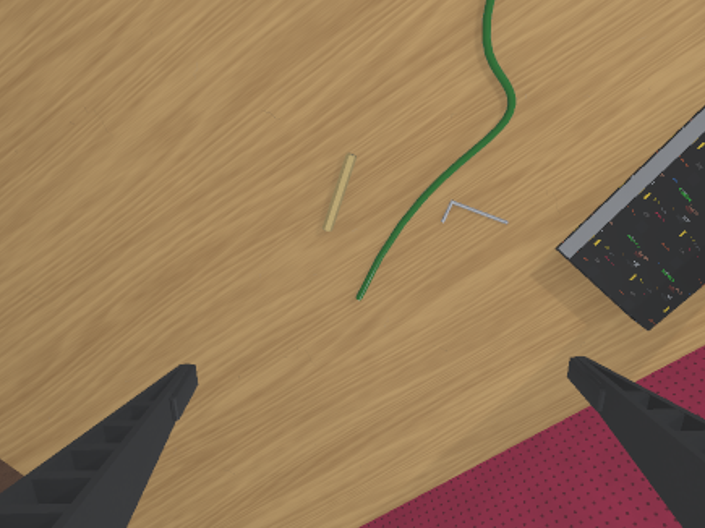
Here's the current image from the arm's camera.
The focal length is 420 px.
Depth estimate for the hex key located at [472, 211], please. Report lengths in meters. The hex key located at [472, 211] sits about 0.366 m away.
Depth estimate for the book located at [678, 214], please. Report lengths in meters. The book located at [678, 214] sits about 0.353 m away.
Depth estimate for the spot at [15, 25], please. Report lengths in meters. The spot at [15, 25] sits about 0.291 m away.
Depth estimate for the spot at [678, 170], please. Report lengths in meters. The spot at [678, 170] sits about 0.338 m away.
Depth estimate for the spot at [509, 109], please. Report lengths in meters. The spot at [509, 109] sits about 0.330 m away.
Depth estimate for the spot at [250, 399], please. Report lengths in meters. The spot at [250, 399] sits about 0.432 m away.
